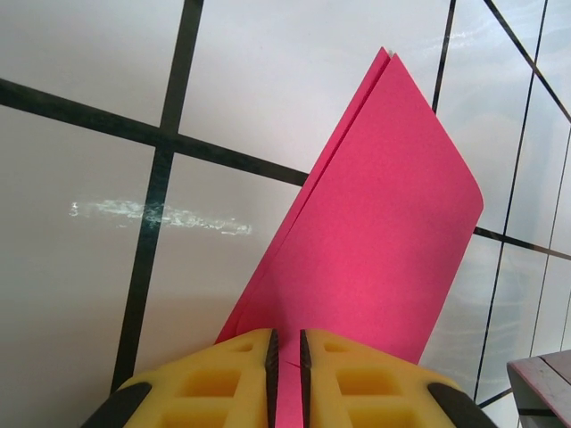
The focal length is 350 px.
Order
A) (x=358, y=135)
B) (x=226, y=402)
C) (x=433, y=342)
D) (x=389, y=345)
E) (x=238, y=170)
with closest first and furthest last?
(x=226, y=402) < (x=238, y=170) < (x=358, y=135) < (x=389, y=345) < (x=433, y=342)

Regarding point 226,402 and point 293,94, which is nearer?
point 226,402

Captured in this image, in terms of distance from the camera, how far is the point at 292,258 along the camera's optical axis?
0.321ft

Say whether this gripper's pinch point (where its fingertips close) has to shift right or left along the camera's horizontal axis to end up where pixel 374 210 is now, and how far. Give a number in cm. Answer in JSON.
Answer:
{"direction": "right", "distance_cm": 2.9}

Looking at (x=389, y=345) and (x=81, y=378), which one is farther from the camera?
(x=389, y=345)

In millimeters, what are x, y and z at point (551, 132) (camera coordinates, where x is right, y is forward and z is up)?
(181, 236, 57)

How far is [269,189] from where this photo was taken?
0.296ft

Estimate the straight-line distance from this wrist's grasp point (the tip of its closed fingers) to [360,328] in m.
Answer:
0.038

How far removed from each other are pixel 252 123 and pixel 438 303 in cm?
12.2

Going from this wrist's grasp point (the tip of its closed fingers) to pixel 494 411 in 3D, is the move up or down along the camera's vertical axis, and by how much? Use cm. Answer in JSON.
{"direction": "down", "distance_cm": 9.1}

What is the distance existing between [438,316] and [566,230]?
0.703 feet

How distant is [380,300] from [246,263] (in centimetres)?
6.2

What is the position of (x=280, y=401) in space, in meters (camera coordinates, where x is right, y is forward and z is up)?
(-0.001, 0.101, -0.053)

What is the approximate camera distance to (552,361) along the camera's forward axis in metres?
0.110

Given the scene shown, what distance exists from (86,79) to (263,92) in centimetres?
3.9

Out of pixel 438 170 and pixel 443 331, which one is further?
pixel 443 331

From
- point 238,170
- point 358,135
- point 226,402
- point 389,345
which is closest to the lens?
point 226,402

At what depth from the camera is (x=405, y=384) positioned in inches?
2.49

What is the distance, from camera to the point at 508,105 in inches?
7.23

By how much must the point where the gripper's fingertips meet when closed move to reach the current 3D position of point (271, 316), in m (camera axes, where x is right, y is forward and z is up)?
(-0.005, 0.002, 0.007)

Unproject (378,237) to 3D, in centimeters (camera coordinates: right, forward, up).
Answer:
(3.3, 12.2, -0.7)

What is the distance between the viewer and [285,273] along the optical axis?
0.317 feet

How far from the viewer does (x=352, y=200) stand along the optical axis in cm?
11.1

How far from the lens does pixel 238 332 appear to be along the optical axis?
89 mm

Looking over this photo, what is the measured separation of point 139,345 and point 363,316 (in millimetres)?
76

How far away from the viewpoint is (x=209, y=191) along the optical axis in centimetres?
7.9

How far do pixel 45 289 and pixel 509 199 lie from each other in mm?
221
